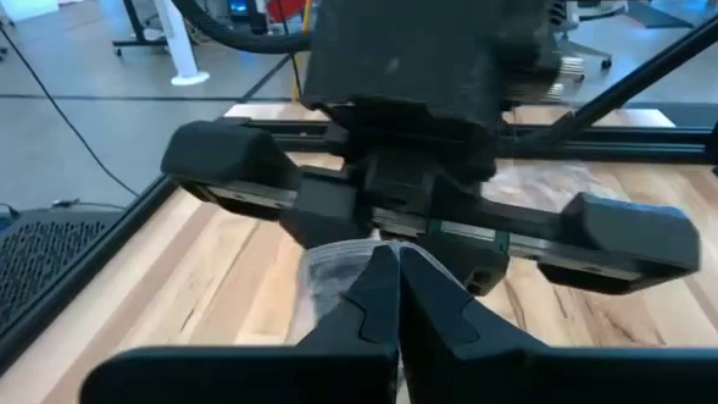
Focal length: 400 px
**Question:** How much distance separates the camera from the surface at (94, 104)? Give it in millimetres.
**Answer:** Its depth is about 2830 mm.

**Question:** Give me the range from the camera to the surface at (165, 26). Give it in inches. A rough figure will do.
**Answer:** It's about 114 in away.

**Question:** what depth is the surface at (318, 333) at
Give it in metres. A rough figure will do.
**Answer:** Roughly 0.06 m from the viewpoint.

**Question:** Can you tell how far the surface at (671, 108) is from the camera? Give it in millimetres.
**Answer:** The camera is 2282 mm from the surface at (671, 108).

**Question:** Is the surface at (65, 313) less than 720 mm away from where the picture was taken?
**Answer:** yes

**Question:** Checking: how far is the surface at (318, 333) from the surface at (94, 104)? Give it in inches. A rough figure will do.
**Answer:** They're about 135 in apart.

